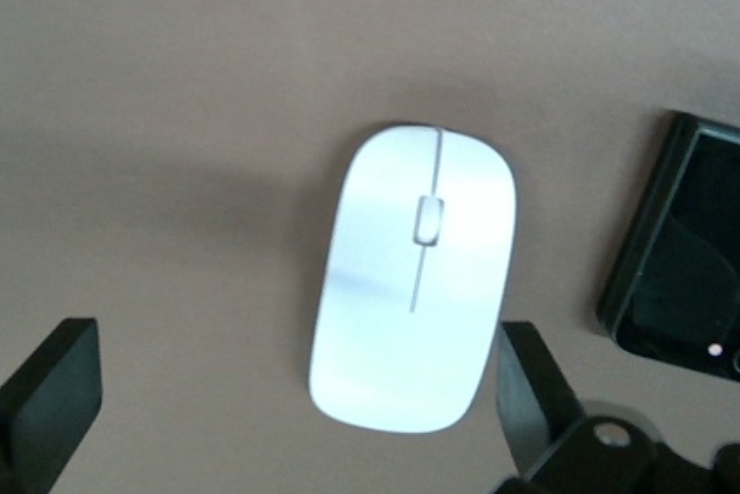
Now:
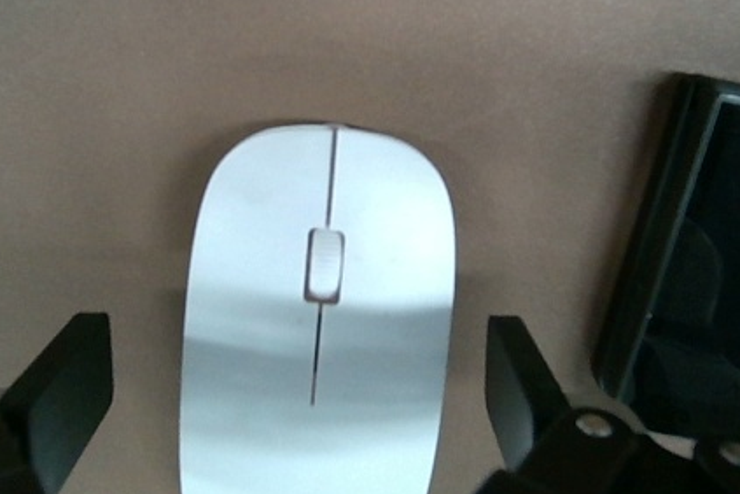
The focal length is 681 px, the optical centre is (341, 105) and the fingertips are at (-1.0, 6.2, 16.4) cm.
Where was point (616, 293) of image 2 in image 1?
[618, 260]
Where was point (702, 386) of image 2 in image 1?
[671, 326]
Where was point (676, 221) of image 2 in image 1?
[662, 213]
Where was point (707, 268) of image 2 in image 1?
[680, 247]
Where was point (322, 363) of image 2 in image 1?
[420, 287]
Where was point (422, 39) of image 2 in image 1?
[502, 73]
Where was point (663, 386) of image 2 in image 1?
[644, 323]
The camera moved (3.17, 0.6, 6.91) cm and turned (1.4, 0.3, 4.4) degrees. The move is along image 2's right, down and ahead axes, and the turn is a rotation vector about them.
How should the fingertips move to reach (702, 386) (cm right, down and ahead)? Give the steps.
Same point in image 1: (671, 326)
Lens distortion: small
Corrected for the turn = (671, 326) rotated by (-1.4, -0.3, -4.4) degrees = (686, 318)
Disparity in y = 318 - 386 = -68 px
Pixels from centre = 318 - 105 = 213 px
Depth = (focal length · move down - pixels from centre · move ahead) / disparity = (681 · 0.6 - 213 · 6.91) / (-68) = (408.6 - 1471.83) / (-68) = -1063.23 / (-68) = 15.6 cm
Right of the camera = (x - centre x) · depth / focal length = (702 - 341) · 15.6 / 681 = 8.3 cm
Down from the camera = (y - centre y) · depth / focal length = (386 - 105) · 15.6 / 681 = 6.4 cm
From the fingertips = (right, down, depth) - fingertips = (8.3, 6.4, 15.6) - (-1.0, 6.2, 16.4) = (9.3, 0.2, -0.8) cm
Between the fingers? no
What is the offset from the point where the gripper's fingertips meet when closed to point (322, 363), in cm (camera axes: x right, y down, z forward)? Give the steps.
Same point in image 1: (420, 287)
Lens distortion: small
Corrected for the turn = (420, 287) rotated by (-1.4, -0.3, -4.4) degrees = (431, 298)
Disparity in x = 431 - 322 = 109 px
Pixels from centre = 431 - 341 = 90 px
Depth = (focal length · move right - pixels from centre · move ahead) / disparity = (681 · 3.17 - 90 · 6.91) / 109 = (2158.77 - 621.9) / 109 = 1536.87 / 109 = 14.1 cm
Right of the camera = (x - centre x) · depth / focal length = (322 - 341) · 14.1 / 681 = -0.4 cm
Down from the camera = (y - centre y) · depth / focal length = (363 - 105) · 14.1 / 681 = 5.3 cm
From the fingertips = (right, down, depth) - fingertips = (-0.4, 5.3, 14.1) - (-1.0, 6.2, 16.4) = (0.6, -0.9, -2.3) cm
Between the fingers? maybe
